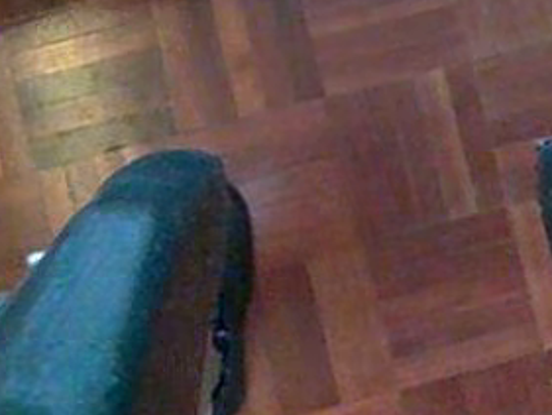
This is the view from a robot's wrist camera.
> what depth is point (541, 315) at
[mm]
Roughly 670 millimetres from the viewpoint.
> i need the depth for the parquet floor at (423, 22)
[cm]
The depth is 65.8 centimetres.
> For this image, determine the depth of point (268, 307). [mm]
About 696 millimetres.
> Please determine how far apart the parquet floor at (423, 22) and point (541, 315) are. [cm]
Around 27.0 centimetres.
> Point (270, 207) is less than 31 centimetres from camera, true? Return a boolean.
false
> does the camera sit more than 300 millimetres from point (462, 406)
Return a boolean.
true
